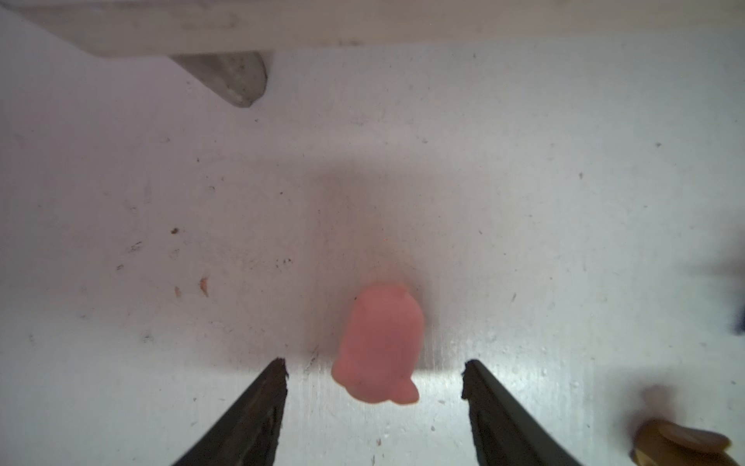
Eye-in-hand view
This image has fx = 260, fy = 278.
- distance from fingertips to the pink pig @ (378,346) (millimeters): 10
